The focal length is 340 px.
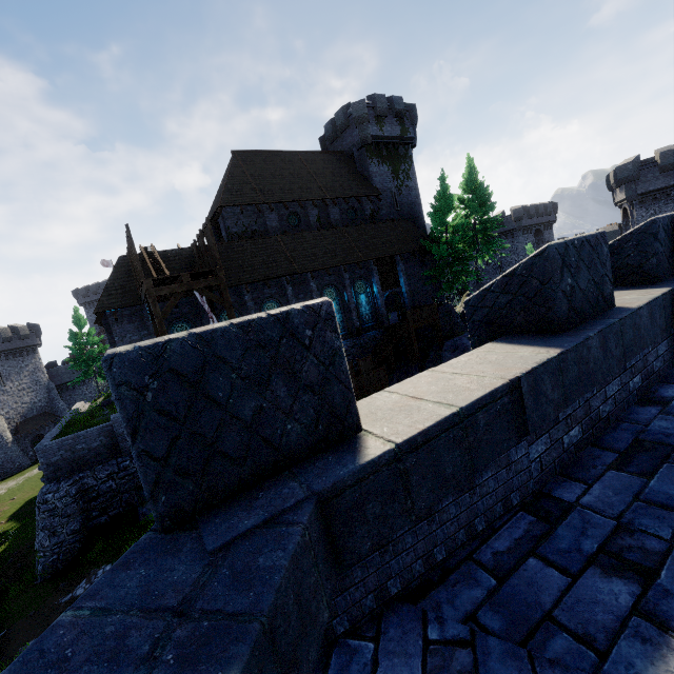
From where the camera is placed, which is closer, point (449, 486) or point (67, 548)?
point (449, 486)

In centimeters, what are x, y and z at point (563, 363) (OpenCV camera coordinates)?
(209, 25, 311)

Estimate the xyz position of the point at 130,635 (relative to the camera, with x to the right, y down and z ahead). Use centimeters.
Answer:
(-75, 108, 122)

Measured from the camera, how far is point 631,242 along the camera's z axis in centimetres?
531

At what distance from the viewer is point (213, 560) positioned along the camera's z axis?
1.50 meters

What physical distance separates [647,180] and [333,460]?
4453cm

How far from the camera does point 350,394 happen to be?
7.74 feet

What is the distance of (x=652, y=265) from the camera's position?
17.0 ft

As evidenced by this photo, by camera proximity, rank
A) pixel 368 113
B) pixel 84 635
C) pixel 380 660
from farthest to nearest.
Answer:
1. pixel 368 113
2. pixel 380 660
3. pixel 84 635

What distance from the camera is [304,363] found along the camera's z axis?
218cm

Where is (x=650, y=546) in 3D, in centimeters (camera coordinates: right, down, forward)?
(205, 137, 220)

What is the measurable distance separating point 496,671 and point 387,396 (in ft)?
5.85

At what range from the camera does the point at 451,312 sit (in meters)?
32.5

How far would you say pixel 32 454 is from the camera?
42531mm

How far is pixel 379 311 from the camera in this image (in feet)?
94.2

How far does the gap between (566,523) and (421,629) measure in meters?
1.33

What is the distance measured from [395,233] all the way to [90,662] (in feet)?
105

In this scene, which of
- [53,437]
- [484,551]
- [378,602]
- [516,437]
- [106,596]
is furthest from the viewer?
[53,437]

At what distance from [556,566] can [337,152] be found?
37191mm

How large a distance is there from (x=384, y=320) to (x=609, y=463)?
25.7m

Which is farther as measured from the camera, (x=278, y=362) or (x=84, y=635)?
(x=278, y=362)

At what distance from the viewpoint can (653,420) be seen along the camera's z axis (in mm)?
3502

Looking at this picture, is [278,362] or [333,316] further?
[333,316]
